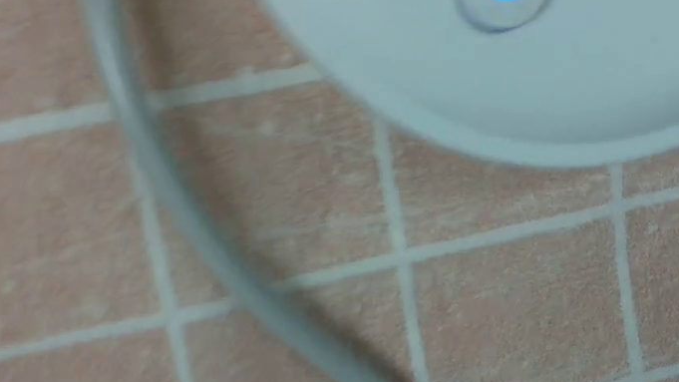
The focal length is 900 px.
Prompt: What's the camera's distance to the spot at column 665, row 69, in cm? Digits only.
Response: 17.7

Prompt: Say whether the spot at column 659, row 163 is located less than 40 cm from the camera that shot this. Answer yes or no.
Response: Yes.

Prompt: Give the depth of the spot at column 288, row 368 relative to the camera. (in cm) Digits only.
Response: 20.0

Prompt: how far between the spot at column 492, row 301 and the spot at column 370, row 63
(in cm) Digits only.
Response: 6.8

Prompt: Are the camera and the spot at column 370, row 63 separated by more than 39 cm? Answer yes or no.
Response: No.

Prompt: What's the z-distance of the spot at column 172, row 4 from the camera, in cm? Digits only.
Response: 18.7

